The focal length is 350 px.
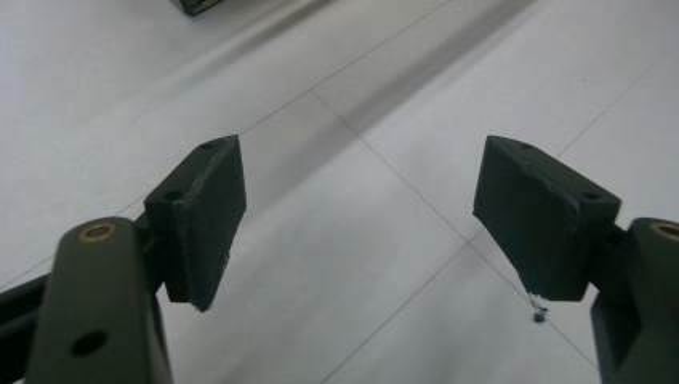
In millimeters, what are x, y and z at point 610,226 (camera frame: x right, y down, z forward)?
(56, 7, 72)

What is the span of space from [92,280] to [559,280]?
0.310 ft

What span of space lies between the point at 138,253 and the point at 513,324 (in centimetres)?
11.2

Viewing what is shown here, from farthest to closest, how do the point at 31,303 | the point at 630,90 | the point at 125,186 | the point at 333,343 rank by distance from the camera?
the point at 630,90 > the point at 125,186 > the point at 333,343 > the point at 31,303

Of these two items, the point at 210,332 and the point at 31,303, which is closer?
the point at 31,303

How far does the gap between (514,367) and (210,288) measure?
95 mm

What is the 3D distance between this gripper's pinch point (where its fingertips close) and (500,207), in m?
0.043

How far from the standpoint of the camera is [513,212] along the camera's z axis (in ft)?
0.299

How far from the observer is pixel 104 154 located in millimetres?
140

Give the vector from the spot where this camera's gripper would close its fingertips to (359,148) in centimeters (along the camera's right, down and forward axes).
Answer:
(0.3, -1.3, 3.4)

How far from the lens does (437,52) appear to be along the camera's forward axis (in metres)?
0.164

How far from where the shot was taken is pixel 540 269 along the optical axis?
82 millimetres

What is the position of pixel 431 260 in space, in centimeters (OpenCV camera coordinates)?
(3.2, 2.4, 12.3)

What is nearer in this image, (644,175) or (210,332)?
(210,332)

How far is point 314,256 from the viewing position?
0.403ft

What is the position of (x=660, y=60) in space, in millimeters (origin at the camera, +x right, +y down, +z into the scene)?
(151, -62, 163)

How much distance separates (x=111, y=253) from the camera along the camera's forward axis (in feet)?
0.216

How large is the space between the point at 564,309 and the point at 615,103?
0.098m

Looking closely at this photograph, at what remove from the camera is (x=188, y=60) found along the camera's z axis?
0.161 m

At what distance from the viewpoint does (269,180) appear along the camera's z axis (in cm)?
13.6

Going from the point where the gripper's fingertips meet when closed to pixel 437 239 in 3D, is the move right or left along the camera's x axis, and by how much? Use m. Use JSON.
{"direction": "right", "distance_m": 0.031}

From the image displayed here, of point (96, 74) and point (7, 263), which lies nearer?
point (7, 263)

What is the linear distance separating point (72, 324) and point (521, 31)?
0.202 meters

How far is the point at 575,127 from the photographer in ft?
0.481

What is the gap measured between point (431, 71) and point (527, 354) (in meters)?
0.119

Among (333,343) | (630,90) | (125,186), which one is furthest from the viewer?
(630,90)

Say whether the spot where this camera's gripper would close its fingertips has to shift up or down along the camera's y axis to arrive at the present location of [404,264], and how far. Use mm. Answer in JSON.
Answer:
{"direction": "down", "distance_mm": 30}
